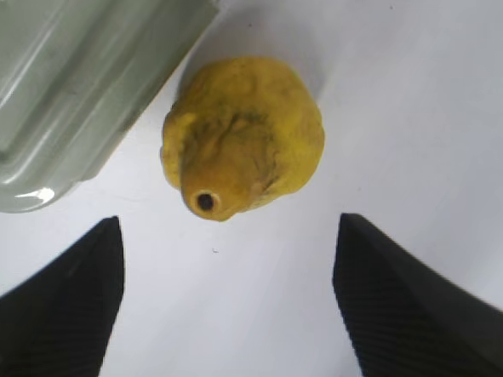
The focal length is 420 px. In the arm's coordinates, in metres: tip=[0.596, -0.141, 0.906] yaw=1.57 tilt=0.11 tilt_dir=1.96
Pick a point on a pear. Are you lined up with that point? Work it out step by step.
Pear: pixel (246, 139)
Spot straight below the gripper: (224, 217)
Gap right in the picture ≈ 0.010 m
Gap up in the picture ≈ 0.020 m
Picture right, in the arm's axes = (cos(yaw), sin(yaw)) = (cos(1.57), sin(1.57)) = (0.001, 1.000)
Picture up, in the arm's axes = (-sin(yaw), cos(yaw)) = (-1.000, 0.001)
Move = gap right × picture right + gap up × picture up = 0.010 × (0.001, 1.000) + 0.020 × (-1.000, 0.001) = (-0.020, 0.010) m
Target = tip + move = (0.596, -0.141) + (-0.020, 0.010) = (0.576, -0.131) m
Length of the move = √((-0.020)² + 0.010²) = 0.022 m
Lined up (within 0.02 m)? 0.022 ≥ 0.02, so no
